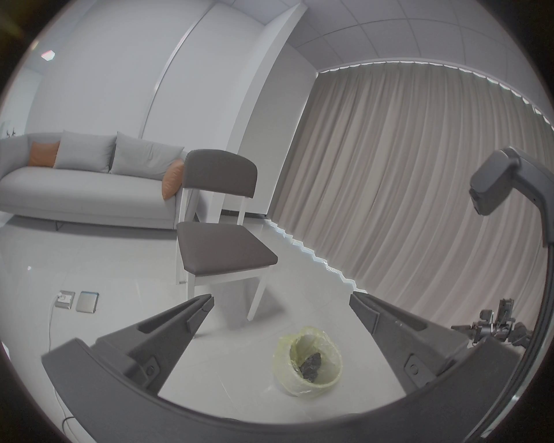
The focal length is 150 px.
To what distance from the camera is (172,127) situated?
1279mm

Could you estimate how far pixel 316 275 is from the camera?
4.742ft

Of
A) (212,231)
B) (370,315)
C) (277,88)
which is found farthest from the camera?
(277,88)

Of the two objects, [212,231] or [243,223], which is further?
[243,223]

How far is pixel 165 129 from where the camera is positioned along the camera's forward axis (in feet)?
4.090

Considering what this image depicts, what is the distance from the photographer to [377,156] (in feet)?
4.372

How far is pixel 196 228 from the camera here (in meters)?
0.628

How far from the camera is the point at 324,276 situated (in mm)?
1478

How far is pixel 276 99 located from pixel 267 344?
2741mm

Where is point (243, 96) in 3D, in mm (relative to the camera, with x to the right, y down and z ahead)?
(-291, -1072, 1022)

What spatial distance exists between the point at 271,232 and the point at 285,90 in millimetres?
2227

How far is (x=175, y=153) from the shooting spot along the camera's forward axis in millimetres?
1237

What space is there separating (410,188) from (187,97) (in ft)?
8.230

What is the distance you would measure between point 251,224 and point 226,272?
1.736 m

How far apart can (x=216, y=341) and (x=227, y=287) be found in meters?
0.387

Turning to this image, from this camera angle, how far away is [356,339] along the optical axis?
2.516 ft

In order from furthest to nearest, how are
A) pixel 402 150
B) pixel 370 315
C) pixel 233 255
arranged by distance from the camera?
pixel 402 150 → pixel 233 255 → pixel 370 315

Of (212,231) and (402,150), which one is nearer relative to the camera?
(212,231)

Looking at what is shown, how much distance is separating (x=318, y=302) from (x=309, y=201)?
4.261ft

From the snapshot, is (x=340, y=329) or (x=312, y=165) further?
(x=312, y=165)

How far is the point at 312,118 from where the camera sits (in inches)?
80.36

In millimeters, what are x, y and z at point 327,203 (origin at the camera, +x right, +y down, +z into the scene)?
(625, -238, 1811)

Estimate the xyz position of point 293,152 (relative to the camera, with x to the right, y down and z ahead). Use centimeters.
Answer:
(26.5, -114.4, 228.9)
